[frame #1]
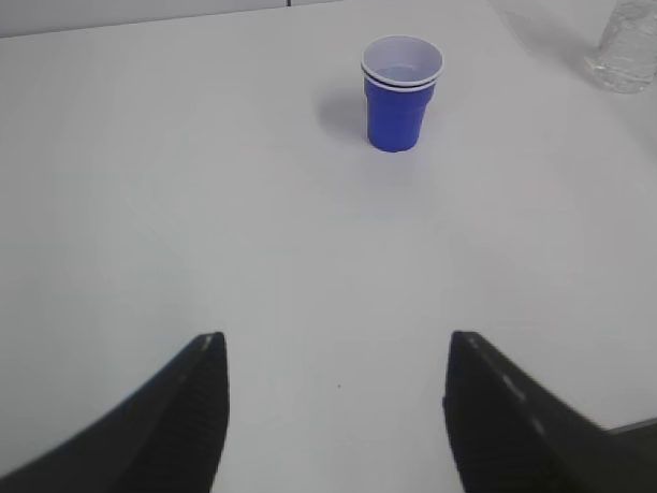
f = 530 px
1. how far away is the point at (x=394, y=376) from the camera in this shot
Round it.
About 14 inches.
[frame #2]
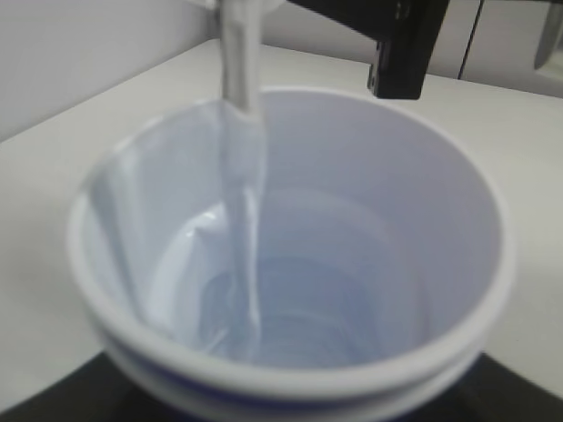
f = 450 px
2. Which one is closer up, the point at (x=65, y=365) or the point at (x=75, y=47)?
The point at (x=65, y=365).
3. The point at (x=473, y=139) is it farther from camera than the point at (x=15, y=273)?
Yep.
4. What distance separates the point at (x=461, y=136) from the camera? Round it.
About 18 inches.
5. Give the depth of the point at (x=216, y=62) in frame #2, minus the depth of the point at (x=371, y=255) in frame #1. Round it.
6 inches.
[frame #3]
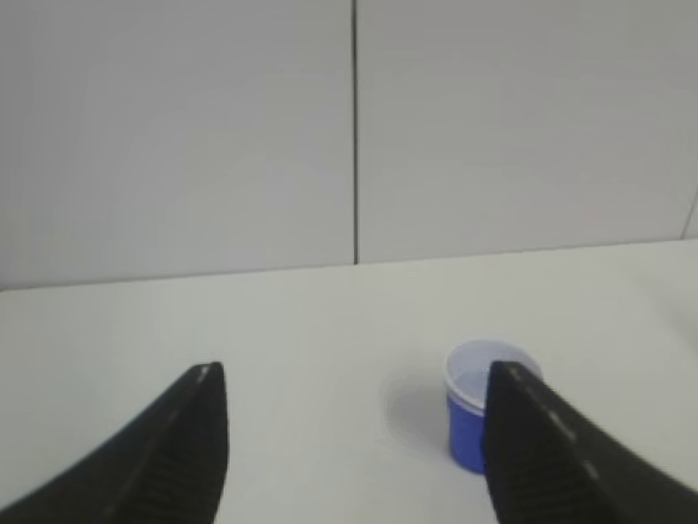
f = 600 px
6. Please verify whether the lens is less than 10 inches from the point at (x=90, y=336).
Nope.
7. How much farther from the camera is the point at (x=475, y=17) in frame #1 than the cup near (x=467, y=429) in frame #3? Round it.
9 inches.
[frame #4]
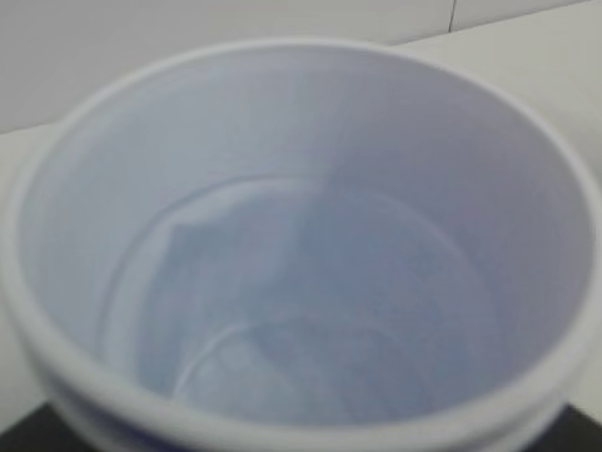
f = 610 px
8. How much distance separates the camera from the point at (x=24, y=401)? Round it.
About 8 inches.
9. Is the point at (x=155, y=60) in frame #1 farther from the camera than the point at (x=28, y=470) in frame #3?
Yep.
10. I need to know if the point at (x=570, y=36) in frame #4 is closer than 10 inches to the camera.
Nope.
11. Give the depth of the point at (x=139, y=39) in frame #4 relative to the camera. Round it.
About 14 inches.
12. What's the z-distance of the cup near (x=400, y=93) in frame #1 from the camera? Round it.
About 17 inches.
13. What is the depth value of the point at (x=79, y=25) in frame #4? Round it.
About 13 inches.
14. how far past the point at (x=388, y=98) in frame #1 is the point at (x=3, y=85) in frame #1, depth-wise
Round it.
About 5 inches.
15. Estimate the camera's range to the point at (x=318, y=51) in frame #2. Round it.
About 26 inches.
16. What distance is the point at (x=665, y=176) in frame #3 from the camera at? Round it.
About 27 inches.
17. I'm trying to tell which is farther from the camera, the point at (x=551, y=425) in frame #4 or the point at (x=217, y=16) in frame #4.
The point at (x=217, y=16) in frame #4.
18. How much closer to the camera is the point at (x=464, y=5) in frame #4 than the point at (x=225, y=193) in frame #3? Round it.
5 inches.
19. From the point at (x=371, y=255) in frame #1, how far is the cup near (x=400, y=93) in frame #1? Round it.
About 5 inches.
